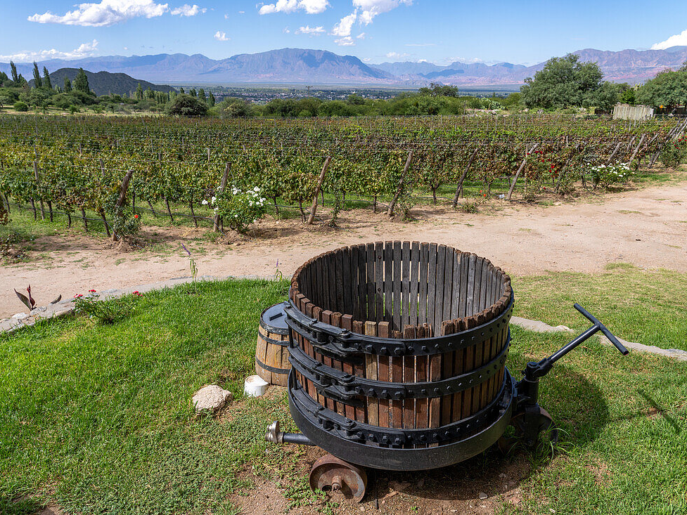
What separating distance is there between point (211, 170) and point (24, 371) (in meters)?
8.87

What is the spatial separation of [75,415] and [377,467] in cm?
274

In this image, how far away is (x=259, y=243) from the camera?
1097cm

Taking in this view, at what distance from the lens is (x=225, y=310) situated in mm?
6126

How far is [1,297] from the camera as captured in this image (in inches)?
302

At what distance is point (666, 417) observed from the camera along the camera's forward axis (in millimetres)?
3722

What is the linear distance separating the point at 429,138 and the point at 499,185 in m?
7.36

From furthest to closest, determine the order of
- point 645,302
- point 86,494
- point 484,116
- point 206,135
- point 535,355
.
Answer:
point 484,116
point 206,135
point 645,302
point 535,355
point 86,494

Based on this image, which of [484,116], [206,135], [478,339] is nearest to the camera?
[478,339]

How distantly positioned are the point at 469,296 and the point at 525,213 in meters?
10.6

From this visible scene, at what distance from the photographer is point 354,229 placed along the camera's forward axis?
12.1 meters

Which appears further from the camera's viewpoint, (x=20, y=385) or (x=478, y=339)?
(x=20, y=385)

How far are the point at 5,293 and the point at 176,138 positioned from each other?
19.7 metres

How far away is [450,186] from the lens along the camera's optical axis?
17354 millimetres

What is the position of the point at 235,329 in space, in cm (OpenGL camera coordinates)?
(-129, -86, -561)

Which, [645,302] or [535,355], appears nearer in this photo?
[535,355]

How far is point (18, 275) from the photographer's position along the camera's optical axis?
884 centimetres

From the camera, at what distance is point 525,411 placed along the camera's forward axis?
3343 mm

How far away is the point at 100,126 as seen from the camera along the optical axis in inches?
1336

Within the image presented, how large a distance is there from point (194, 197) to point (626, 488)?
1108 cm

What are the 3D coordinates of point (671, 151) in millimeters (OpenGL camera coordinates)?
(13671, 4422, -19167)

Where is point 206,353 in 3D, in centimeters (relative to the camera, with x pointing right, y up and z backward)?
(-150, -104, -512)

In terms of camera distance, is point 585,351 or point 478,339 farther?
point 585,351
